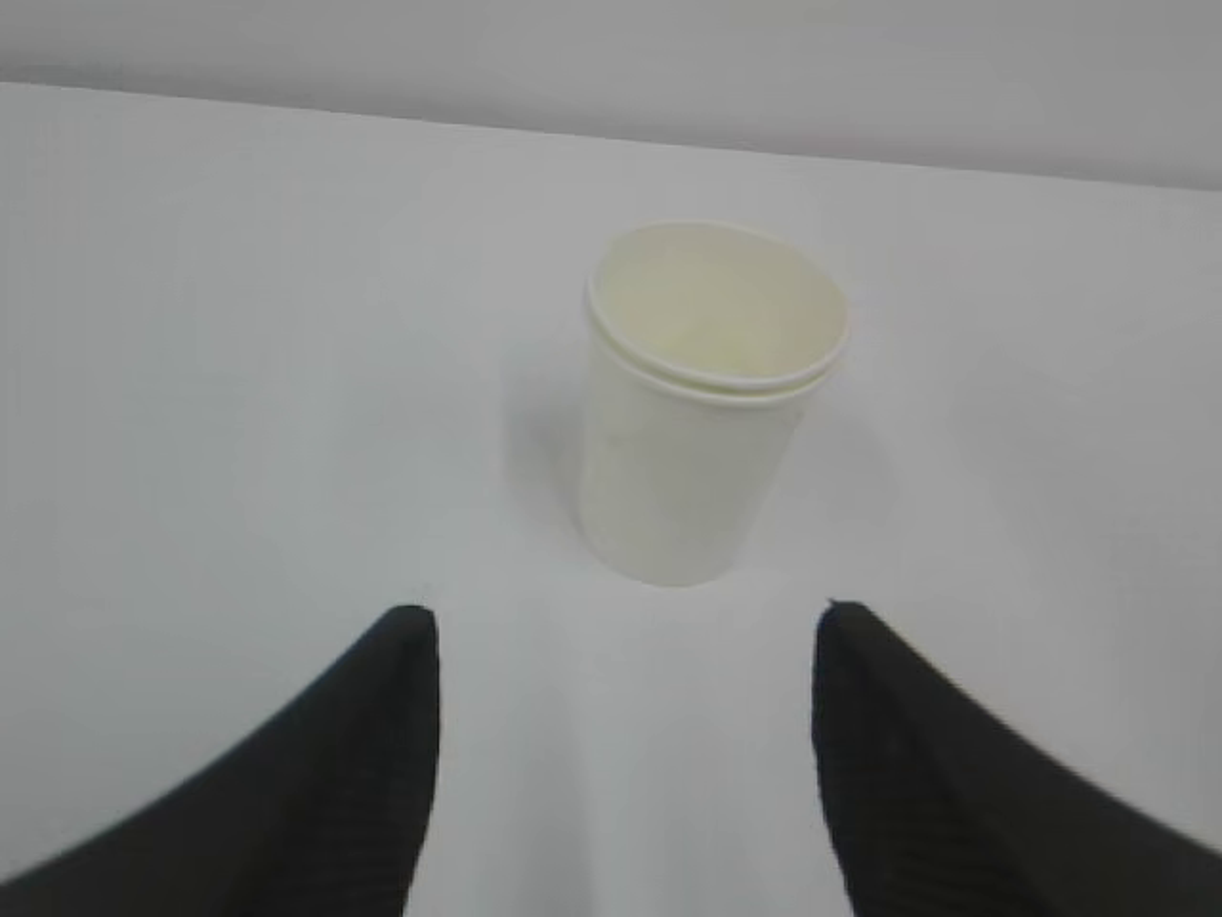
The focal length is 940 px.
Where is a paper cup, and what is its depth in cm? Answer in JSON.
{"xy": [699, 428], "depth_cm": 22.2}
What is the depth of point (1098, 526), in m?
0.318
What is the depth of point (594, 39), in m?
0.472
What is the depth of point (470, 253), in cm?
39.3
